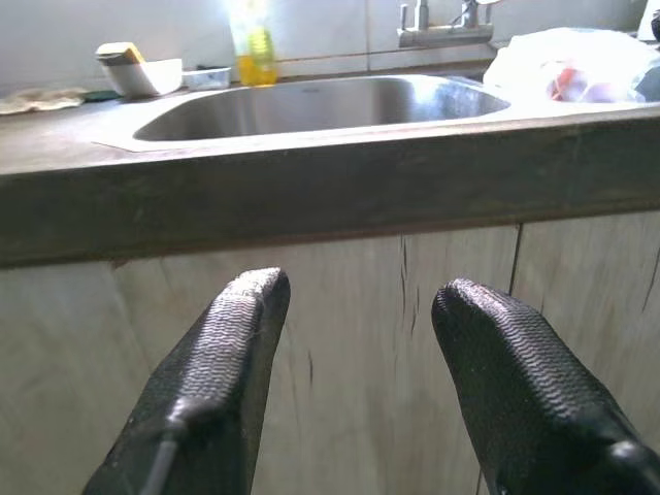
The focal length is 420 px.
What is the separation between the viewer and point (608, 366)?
0.498 meters

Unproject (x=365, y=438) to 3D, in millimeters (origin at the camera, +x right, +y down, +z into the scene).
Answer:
(40, 245, 549)

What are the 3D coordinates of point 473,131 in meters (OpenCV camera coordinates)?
(0.110, -0.094, 0.333)

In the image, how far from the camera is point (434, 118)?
0.718m

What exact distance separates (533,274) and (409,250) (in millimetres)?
132

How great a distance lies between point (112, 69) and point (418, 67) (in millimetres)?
559

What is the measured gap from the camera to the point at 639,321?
1.517 ft

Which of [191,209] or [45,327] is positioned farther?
[45,327]

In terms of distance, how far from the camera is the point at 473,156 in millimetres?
342

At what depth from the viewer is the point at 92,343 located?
452mm

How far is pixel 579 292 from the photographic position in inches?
17.24

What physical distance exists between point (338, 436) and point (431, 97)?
552mm

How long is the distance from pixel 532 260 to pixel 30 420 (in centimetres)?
60.1

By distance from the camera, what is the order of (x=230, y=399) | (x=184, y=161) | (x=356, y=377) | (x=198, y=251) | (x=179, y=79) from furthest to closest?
(x=179, y=79) > (x=356, y=377) > (x=198, y=251) > (x=184, y=161) > (x=230, y=399)

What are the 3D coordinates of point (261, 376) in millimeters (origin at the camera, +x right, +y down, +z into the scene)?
(-12, 22, 72)

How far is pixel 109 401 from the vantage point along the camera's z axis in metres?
0.500

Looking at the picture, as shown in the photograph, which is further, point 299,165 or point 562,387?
point 299,165

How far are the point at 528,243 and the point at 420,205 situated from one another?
122 mm

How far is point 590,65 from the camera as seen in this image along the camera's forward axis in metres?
0.492

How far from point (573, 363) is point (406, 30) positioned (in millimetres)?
760

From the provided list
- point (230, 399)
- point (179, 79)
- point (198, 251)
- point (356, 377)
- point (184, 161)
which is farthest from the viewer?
point (179, 79)

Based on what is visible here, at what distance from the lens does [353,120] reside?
0.815 metres
